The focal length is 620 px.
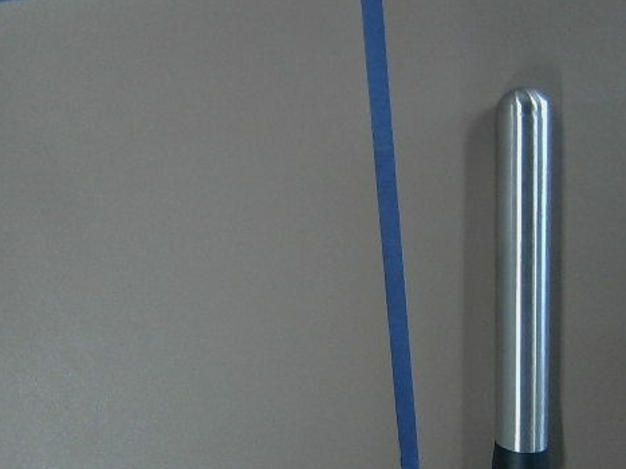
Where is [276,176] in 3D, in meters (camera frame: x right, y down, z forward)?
(-0.018, -0.029, 0.307)

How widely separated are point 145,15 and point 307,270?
14.5 centimetres

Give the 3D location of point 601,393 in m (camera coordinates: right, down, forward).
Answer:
(0.148, 0.082, 0.323)

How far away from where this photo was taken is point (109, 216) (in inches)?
12.23

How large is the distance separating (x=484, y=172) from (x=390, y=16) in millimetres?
87

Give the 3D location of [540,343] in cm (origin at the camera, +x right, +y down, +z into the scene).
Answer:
(10.9, 5.2, 30.1)

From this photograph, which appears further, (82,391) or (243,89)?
(82,391)

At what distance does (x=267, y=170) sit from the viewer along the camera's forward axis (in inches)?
12.07

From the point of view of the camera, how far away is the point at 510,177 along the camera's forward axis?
291mm

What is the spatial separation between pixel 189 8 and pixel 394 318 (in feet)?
0.595

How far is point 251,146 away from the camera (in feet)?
1.001

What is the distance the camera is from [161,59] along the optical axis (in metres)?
0.299

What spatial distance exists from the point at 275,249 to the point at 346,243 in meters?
0.036

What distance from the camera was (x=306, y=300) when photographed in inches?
12.47

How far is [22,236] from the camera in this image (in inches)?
12.31

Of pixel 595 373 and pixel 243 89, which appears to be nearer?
pixel 243 89

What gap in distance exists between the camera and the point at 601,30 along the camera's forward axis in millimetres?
295

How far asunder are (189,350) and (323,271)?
0.266 ft

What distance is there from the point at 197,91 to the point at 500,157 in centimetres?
14.7

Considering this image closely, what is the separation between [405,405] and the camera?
325 millimetres
